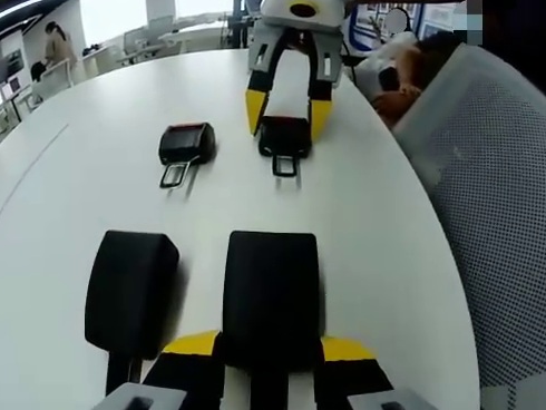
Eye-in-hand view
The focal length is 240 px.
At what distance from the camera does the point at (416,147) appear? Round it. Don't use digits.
Twenty-six centimetres
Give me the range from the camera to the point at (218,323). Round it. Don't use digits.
Thirteen centimetres
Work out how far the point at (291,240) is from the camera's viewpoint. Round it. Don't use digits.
Thirteen centimetres
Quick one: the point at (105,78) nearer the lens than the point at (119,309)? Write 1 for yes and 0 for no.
0
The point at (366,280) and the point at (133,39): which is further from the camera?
The point at (133,39)
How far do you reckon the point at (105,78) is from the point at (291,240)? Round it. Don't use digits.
Seventy-nine centimetres
